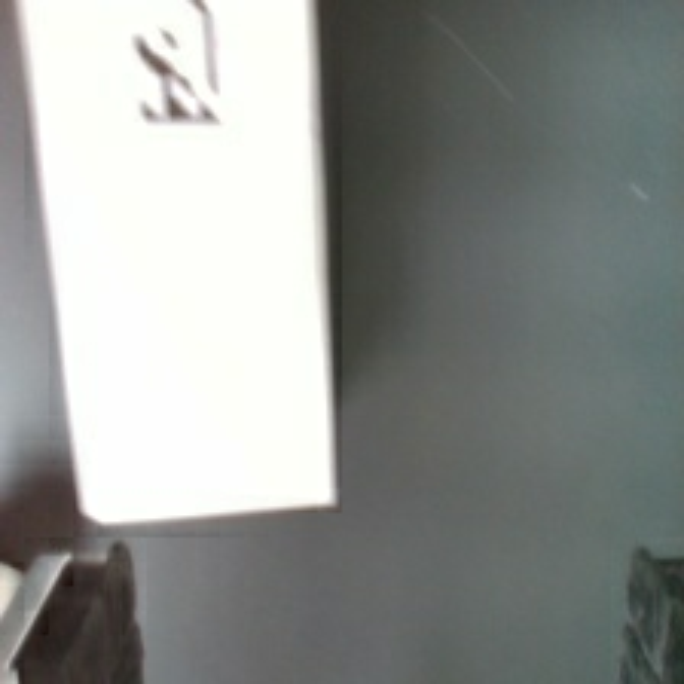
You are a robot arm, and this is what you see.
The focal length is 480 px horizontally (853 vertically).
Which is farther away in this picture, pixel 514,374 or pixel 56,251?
Pixel 514,374 sits farther back.

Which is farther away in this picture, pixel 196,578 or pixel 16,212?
Pixel 196,578 sits farther back.

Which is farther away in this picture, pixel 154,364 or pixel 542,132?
Pixel 542,132 sits farther back.

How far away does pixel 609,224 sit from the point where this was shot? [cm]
15 centimetres, roughly.

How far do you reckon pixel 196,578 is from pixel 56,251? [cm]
Best guess: 7 centimetres.

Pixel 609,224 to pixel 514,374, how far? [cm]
About 4 centimetres apart.

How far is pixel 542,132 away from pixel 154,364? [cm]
approx 12 centimetres

